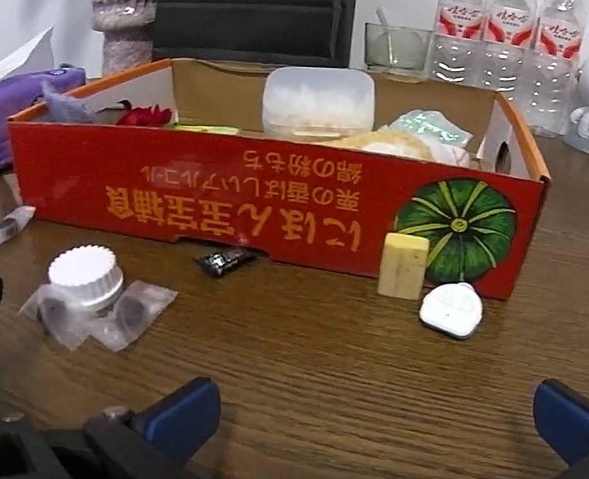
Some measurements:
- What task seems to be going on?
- Possibly tidying small items into a box
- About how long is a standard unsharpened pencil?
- A standard unsharpened pencil is about 19 cm long.
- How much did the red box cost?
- The photo doesn't show the red box's price, so I can't tell.
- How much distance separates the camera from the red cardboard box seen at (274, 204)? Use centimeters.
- approx. 24.5 centimeters
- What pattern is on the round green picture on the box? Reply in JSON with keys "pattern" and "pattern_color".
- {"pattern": "stripes", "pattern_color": "yellow"}
